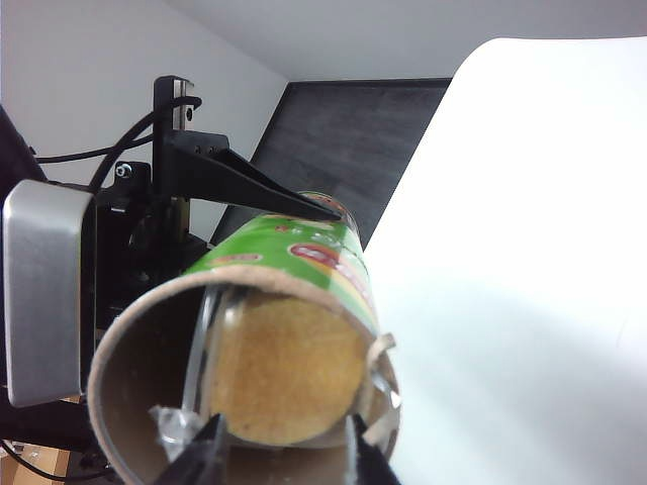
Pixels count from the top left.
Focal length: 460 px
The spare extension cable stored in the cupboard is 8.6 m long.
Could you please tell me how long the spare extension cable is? The spare extension cable is 8.6 m long.
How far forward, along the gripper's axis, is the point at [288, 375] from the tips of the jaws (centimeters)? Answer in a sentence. Moving straight along its axis, the tool tip reaches the level of the point at [288, 375] after 2.9 cm.
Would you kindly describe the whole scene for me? A black robotic gripper with cables and a silver-grey part is holding an open green cardboard tube, with something yellowish-brown in clear wrapping inside it. Two dark, blurry tips reach in from the bottom edge. A plain white surface fills the right side, with pale walls and a dark panel behind.
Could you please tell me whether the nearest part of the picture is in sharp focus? No, the dark tips at the bottom edge of the picture look blurry.
